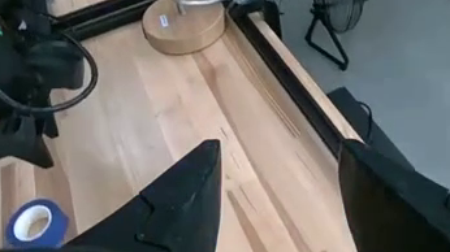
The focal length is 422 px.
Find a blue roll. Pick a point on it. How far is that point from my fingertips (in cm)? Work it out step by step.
Where the fingertips would meet: at (286, 154), depth ≈ 10.9 cm
Blue roll: at (35, 223), depth ≈ 51.0 cm
Ahead = object depth - fingertip depth = 51.0 - 10.9 = 40.1 cm
Right of the fingertips ≈ -26.7 cm
Down from the fingertips ≈ 15.4 cm
Straight-line distance = sqrt(ahead^2 + right^2 + down^2) = sqrt(40.1^2 + (-26.7)^2 + 15.4^2) = 50.6 cm
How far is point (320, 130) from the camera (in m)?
0.548
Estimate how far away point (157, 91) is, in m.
0.649
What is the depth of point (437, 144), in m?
1.478
